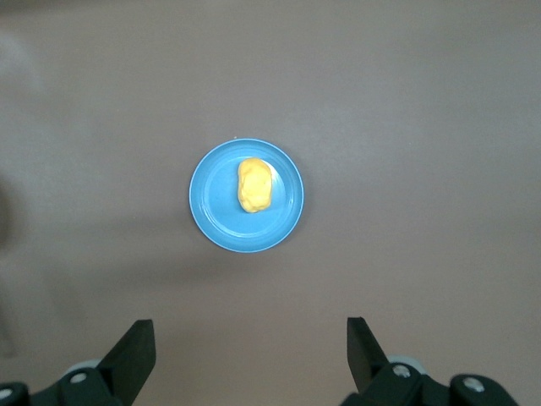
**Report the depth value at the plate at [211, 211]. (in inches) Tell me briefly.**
The z-distance from the camera to the plate at [211, 211] is 23 in.

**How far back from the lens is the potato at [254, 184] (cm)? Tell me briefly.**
The z-distance from the camera to the potato at [254, 184] is 54 cm.

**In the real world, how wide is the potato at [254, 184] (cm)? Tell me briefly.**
The real width of the potato at [254, 184] is roughly 6 cm.

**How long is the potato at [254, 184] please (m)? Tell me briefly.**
The longest visible dimension of the potato at [254, 184] is 0.09 m.

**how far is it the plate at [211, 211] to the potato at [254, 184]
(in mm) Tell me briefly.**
Straight-line distance, the plate at [211, 211] to the potato at [254, 184]: 96 mm.

